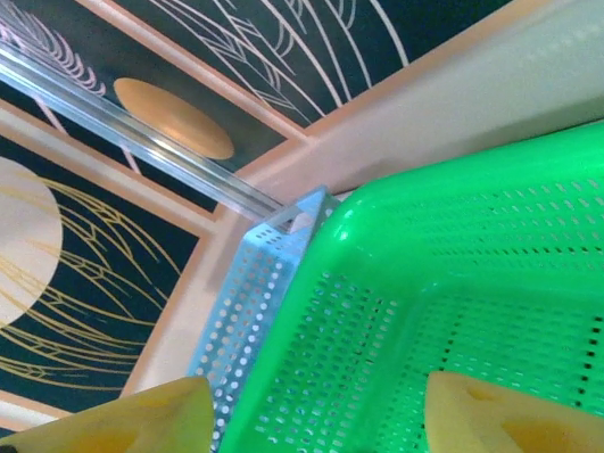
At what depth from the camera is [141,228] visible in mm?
695

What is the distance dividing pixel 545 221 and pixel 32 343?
2.158 feet

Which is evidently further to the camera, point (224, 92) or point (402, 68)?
point (224, 92)

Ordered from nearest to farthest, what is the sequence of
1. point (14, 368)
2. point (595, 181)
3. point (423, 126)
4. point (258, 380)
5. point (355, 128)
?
point (595, 181) → point (258, 380) → point (423, 126) → point (355, 128) → point (14, 368)

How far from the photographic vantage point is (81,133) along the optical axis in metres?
0.668

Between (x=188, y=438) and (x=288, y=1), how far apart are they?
319 mm

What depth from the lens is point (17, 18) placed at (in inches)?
20.81

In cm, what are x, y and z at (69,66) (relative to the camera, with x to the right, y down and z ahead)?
(-30.6, -21.1, 59.3)

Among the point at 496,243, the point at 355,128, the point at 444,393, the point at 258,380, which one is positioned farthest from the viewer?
the point at 355,128

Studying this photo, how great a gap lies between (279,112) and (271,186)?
8.94 inches

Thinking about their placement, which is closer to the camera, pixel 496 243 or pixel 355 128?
pixel 496 243

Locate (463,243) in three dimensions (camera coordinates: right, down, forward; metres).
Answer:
(0.107, 0.011, 0.297)

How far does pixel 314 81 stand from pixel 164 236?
408 millimetres

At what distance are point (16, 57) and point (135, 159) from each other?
202mm

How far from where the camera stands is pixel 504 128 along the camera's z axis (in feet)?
1.135

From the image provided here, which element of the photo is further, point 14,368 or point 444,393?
point 14,368

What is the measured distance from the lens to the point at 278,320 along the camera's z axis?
340mm

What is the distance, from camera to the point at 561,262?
9.66 inches

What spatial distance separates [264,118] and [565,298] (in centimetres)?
35.9

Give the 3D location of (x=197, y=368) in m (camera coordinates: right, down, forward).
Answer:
(-0.124, 0.168, 0.531)

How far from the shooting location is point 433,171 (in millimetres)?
259

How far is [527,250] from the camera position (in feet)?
0.855

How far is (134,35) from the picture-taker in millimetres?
458
